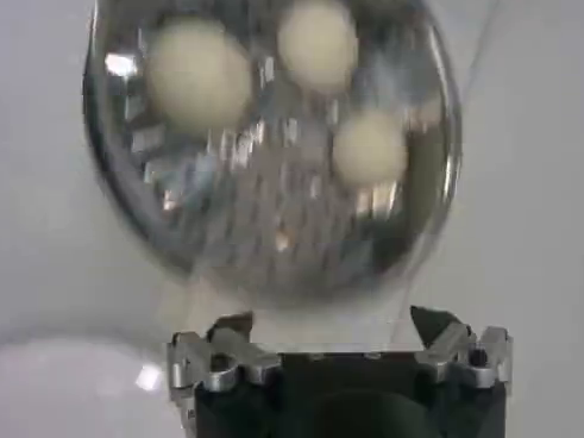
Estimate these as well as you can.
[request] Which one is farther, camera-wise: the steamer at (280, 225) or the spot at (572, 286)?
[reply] the spot at (572, 286)
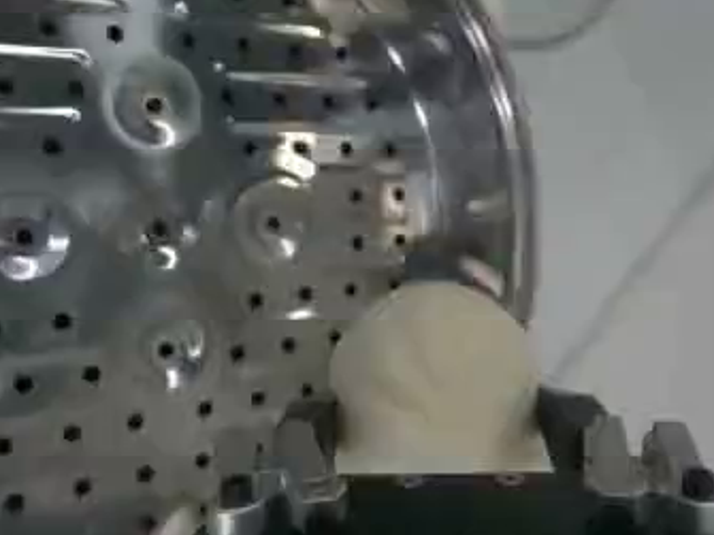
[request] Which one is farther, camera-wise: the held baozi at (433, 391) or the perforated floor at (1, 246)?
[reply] the perforated floor
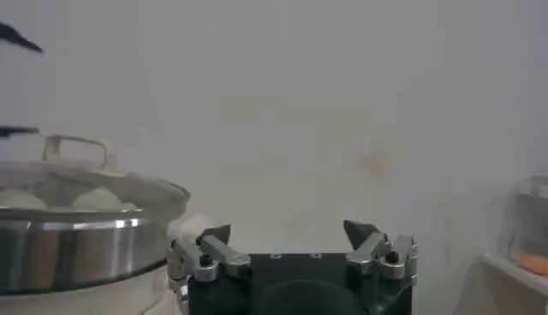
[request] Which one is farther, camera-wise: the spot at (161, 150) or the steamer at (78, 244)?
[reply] the spot at (161, 150)
